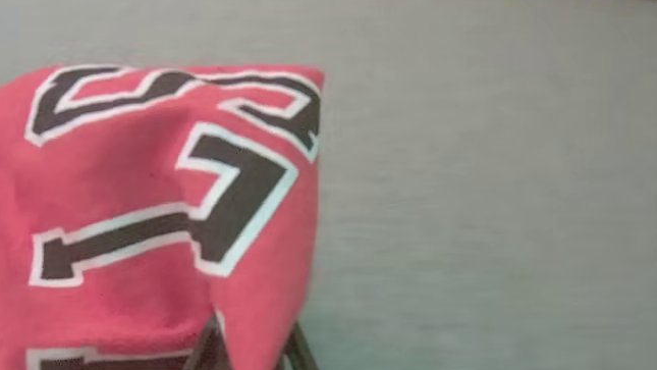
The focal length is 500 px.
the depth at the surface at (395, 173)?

22.8cm

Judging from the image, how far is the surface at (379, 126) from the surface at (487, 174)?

5.3cm

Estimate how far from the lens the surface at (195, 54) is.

27.6cm

